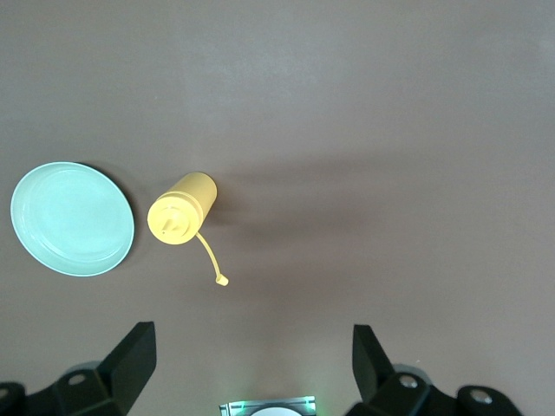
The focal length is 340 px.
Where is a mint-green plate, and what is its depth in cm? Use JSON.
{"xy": [72, 216], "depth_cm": 56.4}
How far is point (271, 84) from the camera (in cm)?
51.4
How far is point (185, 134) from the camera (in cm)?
53.4
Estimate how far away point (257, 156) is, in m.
0.544
